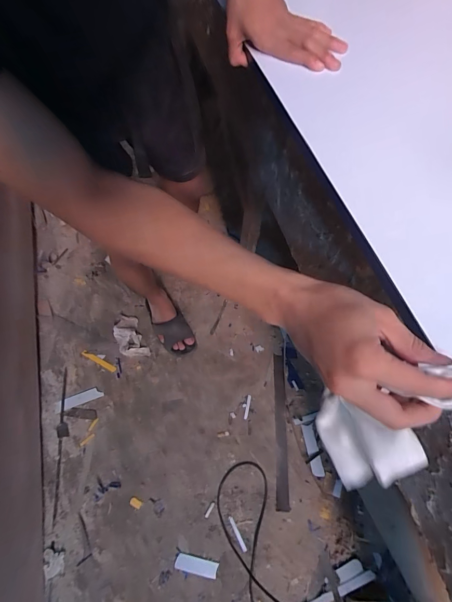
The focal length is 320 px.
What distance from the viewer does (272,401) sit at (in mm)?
1066

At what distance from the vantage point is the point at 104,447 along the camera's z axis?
0.991 m

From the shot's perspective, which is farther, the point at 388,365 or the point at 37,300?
the point at 37,300

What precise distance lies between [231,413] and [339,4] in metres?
1.073

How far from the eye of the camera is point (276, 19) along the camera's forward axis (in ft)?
1.347

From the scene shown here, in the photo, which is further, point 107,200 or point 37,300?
point 37,300

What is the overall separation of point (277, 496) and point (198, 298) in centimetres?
69.5

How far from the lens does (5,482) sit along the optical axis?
839 millimetres

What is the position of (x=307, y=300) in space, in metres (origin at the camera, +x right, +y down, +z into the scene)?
(0.066, 0.000, 0.261)

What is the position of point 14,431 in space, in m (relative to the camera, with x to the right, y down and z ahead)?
(-0.589, 0.363, 0.897)

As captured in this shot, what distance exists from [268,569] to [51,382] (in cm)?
85.0

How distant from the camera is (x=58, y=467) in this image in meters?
0.953

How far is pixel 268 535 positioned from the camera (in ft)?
2.974

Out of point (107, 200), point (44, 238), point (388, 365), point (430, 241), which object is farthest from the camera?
point (44, 238)

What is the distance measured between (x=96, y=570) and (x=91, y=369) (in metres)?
0.551

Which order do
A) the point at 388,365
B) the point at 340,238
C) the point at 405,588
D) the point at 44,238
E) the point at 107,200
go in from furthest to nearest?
1. the point at 44,238
2. the point at 405,588
3. the point at 340,238
4. the point at 107,200
5. the point at 388,365

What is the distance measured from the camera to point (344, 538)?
0.905 m

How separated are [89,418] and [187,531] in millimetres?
445

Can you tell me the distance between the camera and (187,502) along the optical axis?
36.76 inches

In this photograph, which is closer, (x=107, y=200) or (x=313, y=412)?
(x=107, y=200)

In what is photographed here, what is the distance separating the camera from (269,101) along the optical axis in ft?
1.944

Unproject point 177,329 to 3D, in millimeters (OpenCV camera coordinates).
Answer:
(-171, 103, 1145)

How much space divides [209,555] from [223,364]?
536 mm
